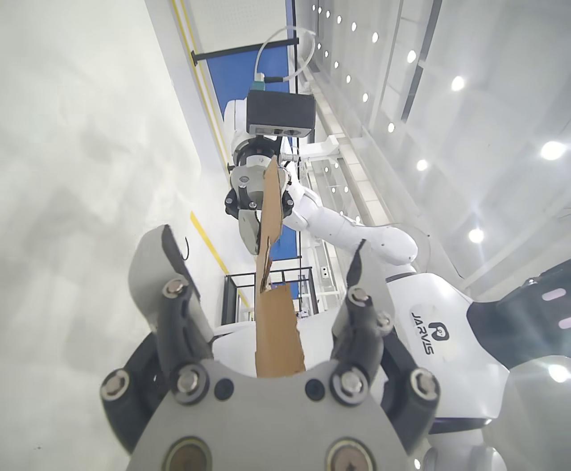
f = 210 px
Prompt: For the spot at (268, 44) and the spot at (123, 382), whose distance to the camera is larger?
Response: The spot at (268, 44) lies farther out.

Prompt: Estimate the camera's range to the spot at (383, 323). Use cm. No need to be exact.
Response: Maybe 8 cm.

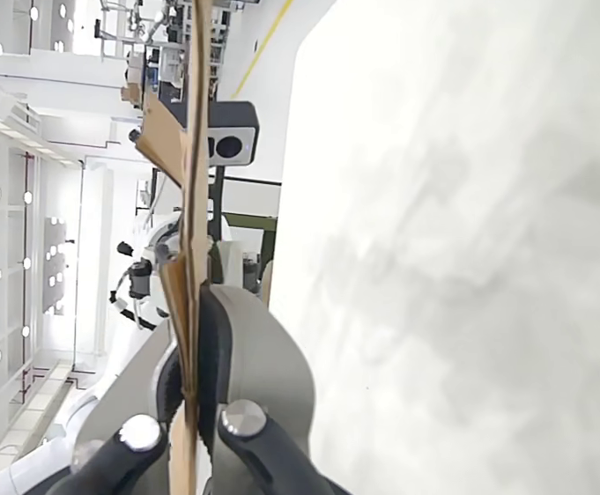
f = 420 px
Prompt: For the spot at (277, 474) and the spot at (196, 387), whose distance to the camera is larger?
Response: The spot at (196, 387) lies farther out.

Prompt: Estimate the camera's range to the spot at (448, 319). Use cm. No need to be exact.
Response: Maybe 31 cm.

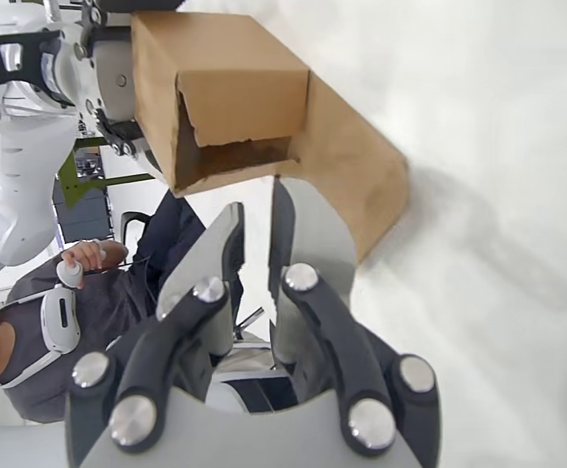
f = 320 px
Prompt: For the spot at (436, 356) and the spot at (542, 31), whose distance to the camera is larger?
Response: The spot at (436, 356) lies farther out.

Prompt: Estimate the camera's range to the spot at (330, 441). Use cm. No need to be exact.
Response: Maybe 6 cm.

